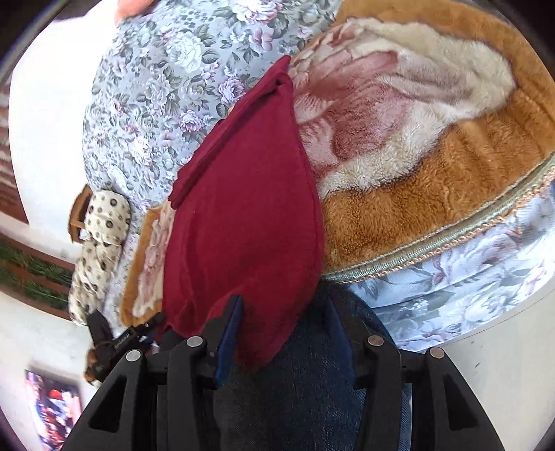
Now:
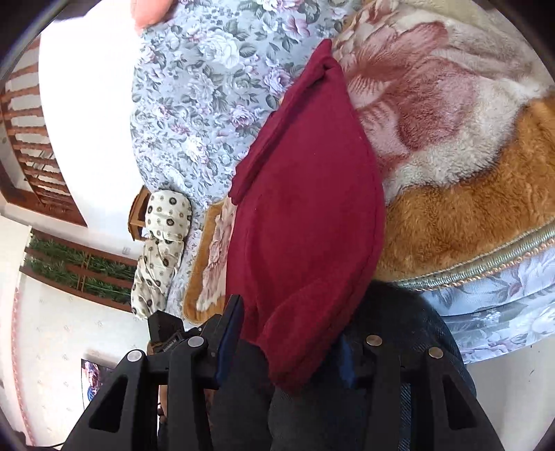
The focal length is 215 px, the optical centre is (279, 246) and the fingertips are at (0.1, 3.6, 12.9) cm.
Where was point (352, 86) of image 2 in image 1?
[299, 102]
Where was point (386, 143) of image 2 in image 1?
[320, 154]
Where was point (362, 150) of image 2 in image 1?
[299, 159]
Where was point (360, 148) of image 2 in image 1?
[297, 158]
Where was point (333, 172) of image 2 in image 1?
[268, 179]
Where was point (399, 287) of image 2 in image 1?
[327, 280]
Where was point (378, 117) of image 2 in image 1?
[316, 131]
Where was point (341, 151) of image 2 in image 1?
[278, 161]
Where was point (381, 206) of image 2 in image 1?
[318, 210]
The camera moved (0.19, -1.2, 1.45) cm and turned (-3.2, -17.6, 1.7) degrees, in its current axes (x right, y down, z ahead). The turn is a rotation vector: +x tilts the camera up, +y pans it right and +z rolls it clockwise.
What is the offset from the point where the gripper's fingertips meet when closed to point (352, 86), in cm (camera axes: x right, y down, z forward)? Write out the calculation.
In image 1: (299, 102)
Lens distortion: too large to triangulate
Depth: about 16.8 cm
Right of the camera: about 7.7 cm
Down from the camera: about -16.6 cm
Offset = (right, down, depth) - fingertips = (7.7, -16.6, 16.8) - (0.1, 3.6, 12.9) = (7.6, -20.2, 3.9) cm
Between the fingers? no
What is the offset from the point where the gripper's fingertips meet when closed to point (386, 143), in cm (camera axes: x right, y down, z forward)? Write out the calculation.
In image 1: (320, 154)
Lens distortion: too large to triangulate
Depth: about 12.2 cm
Right of the camera: about 7.4 cm
Down from the camera: about -7.1 cm
Offset = (right, down, depth) - fingertips = (7.4, -7.1, 12.2) - (0.1, 3.6, 12.9) = (7.3, -10.7, -0.7) cm
Between the fingers? no
